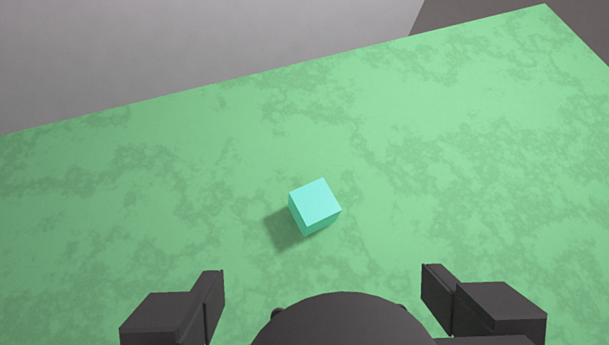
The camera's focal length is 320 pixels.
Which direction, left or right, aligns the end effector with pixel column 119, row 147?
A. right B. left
B
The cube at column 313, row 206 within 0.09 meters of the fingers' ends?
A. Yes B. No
B
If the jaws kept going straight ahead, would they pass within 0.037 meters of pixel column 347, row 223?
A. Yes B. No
B
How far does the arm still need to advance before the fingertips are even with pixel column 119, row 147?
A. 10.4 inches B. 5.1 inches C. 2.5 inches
A
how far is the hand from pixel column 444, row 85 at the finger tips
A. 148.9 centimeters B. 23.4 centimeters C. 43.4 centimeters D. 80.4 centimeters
C
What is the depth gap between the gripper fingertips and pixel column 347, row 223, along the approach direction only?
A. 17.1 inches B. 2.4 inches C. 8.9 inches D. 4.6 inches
C
